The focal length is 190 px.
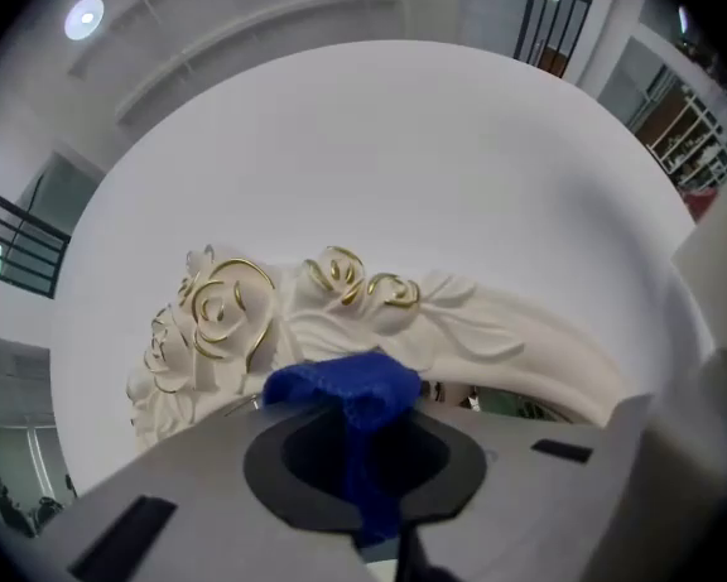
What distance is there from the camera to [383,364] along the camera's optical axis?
84mm

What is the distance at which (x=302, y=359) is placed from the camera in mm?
81

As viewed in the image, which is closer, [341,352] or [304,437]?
[304,437]

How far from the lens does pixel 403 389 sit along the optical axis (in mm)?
82

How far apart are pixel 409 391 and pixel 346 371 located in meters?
0.032

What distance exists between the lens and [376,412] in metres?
0.075

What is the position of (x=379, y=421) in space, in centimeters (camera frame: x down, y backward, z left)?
(5.7, -7.4, -0.7)

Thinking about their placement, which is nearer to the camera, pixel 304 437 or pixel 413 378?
pixel 304 437

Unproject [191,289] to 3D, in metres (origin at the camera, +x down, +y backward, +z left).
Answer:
(-0.001, -0.081, 0.092)

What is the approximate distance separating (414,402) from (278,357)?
0.067 metres

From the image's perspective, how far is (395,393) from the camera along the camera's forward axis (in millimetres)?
77

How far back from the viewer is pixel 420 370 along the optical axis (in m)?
0.078

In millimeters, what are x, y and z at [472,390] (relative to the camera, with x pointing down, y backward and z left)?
(51, -84, -57)

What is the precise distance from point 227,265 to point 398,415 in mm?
111

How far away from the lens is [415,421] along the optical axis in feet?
0.215

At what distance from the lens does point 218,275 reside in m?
0.083

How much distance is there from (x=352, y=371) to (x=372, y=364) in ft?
0.038

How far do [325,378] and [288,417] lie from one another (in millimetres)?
23

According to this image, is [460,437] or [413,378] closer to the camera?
[460,437]

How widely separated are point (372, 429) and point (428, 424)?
0.027 meters

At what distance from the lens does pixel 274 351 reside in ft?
0.262
